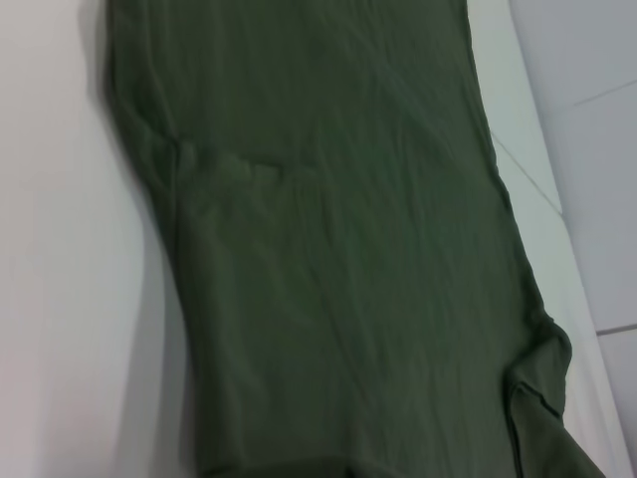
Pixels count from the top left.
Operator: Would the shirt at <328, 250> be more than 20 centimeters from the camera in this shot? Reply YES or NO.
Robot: YES.
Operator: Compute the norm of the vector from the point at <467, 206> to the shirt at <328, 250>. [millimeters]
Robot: Around 263 millimeters.
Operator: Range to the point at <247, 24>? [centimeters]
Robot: The camera is 30.7 centimeters from the point at <247, 24>.
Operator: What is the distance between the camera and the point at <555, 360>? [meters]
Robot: Looks like 0.546 meters.
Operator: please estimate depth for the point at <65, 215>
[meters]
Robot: 0.185 meters.
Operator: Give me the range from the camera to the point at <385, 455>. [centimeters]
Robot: That's 29.4 centimeters.
